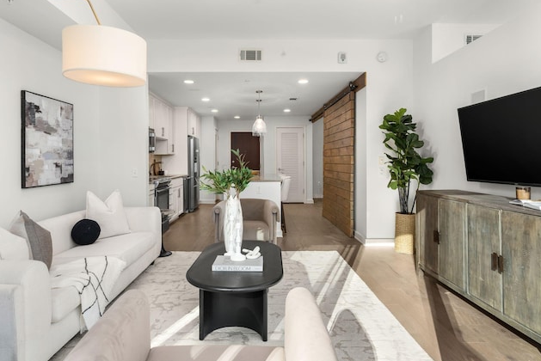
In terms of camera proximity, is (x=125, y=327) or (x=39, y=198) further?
(x=39, y=198)

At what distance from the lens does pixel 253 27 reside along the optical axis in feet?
13.3

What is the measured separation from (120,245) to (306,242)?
2.75 m

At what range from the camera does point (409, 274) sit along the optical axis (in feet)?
11.4

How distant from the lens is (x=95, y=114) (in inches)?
165

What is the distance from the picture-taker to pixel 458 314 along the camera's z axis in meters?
2.56

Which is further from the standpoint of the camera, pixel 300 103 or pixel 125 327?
pixel 300 103

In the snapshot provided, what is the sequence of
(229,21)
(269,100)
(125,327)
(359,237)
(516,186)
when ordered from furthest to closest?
(269,100) → (359,237) → (229,21) → (516,186) → (125,327)

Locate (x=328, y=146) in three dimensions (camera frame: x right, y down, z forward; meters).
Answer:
(1.21, -0.70, 6.57)

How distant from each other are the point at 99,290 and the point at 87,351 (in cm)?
159

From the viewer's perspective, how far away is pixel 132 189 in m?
4.42

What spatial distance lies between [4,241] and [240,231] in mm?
1443

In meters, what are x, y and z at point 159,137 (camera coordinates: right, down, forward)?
(-2.25, -0.86, 6.43)

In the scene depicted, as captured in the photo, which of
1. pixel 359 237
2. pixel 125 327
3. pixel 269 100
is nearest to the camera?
pixel 125 327

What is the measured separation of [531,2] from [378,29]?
156cm

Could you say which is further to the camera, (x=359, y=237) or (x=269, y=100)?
(x=269, y=100)

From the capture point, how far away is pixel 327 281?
3.25m

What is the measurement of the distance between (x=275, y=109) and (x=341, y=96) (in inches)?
110

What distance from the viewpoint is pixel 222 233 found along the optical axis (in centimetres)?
382

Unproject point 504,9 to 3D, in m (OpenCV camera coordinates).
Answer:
(2.60, -1.91, 3.55)

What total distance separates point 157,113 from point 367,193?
4234mm

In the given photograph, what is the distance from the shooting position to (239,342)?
2.13 meters

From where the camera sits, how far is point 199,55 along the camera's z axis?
4482 mm
